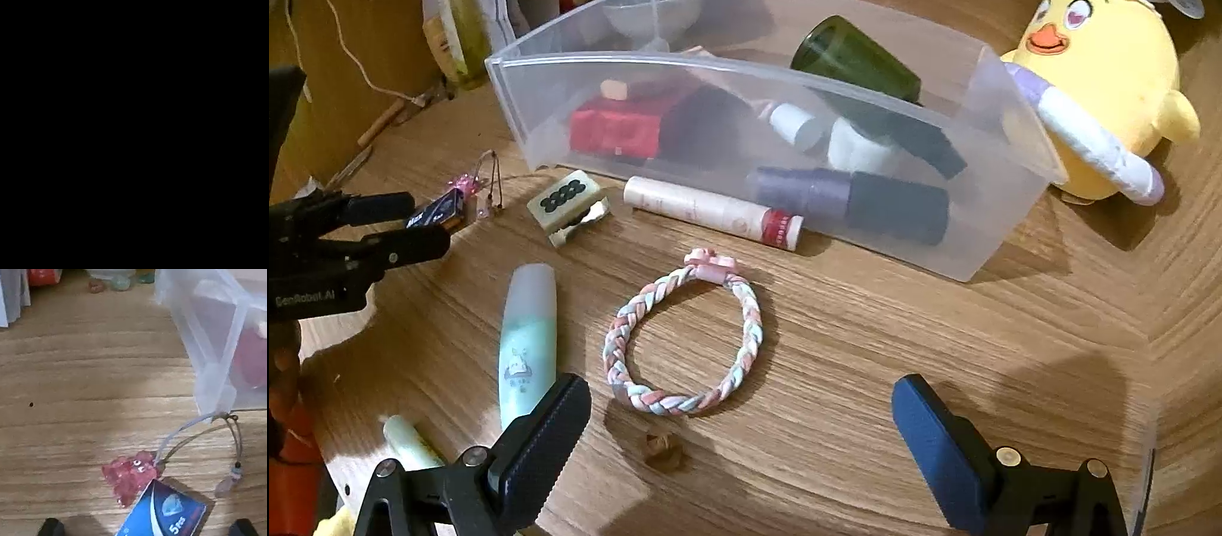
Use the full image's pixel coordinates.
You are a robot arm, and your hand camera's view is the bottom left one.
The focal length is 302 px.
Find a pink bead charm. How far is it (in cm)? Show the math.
Pixel: (126, 477)
Edge pixels: (111, 487), (158, 466)
Size in the image = sqrt((158 - 111)^2 + (487 - 466)^2) = 51 px
True size: about 2.4 cm
Depth = focal length * true size / size in the image = 302 * 2.4 / 51 = 14.2 cm
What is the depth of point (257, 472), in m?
0.150
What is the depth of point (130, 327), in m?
0.218
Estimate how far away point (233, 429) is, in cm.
16.5
